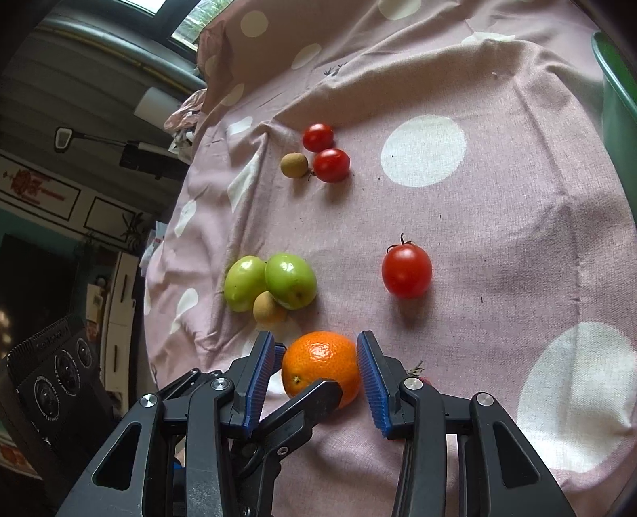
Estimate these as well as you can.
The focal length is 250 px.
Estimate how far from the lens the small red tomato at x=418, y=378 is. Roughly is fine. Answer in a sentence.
The camera is 78mm from the small red tomato at x=418, y=378.
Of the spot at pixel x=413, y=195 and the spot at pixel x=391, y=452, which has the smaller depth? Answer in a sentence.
The spot at pixel x=391, y=452 is nearer.
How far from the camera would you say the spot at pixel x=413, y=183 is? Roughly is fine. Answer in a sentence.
It's roughly 155mm from the lens.
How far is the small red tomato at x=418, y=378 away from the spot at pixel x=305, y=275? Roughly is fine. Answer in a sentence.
I'd say 98mm.
